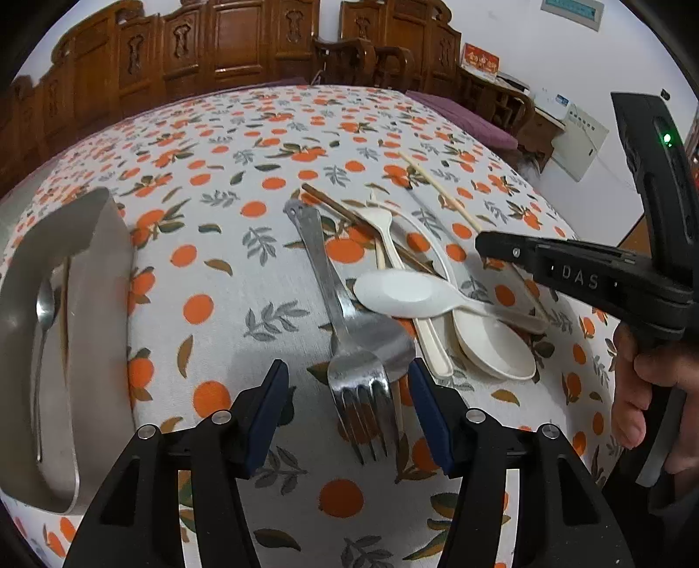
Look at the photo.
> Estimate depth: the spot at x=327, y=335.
Approximately 0.149m.
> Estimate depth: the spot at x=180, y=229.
Approximately 0.178m.
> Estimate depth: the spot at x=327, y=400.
Approximately 0.129m.
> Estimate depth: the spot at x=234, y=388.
Approximately 0.124m.
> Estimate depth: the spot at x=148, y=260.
Approximately 0.157m.
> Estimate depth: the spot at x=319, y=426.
Approximately 0.121m.
